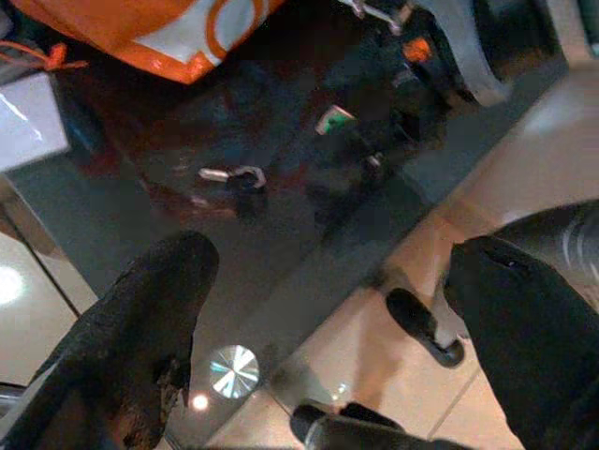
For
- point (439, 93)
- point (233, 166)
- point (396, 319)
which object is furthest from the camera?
point (396, 319)

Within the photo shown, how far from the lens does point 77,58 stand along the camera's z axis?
1.033 feet

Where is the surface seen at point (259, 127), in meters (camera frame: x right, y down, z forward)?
(-0.032, -0.078, 0.294)

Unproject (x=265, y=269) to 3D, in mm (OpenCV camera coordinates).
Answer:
(-25, 29, 258)

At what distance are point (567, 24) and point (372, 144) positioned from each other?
0.503ft

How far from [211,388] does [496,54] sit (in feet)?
0.761

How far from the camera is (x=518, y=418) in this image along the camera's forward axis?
7.1 centimetres

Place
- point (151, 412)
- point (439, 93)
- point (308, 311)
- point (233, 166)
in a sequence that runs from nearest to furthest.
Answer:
point (151, 412) → point (439, 93) → point (308, 311) → point (233, 166)

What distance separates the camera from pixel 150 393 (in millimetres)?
67

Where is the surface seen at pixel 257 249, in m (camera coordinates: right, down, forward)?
(-0.030, 0.016, 0.262)

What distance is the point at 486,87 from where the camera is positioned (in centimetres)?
17.3

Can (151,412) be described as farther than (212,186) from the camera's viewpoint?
No

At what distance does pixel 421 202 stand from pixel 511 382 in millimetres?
212

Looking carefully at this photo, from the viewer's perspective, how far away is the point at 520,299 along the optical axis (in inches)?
2.89

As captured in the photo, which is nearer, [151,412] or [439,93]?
[151,412]

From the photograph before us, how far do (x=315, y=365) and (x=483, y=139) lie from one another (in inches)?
22.90

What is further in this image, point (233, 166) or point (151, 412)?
point (233, 166)

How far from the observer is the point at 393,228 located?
10.56 inches

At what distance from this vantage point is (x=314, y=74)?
310 mm

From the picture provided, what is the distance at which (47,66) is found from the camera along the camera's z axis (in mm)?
307

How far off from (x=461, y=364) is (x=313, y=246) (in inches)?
24.84

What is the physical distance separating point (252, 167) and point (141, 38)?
12.0cm

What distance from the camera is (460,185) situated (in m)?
0.281
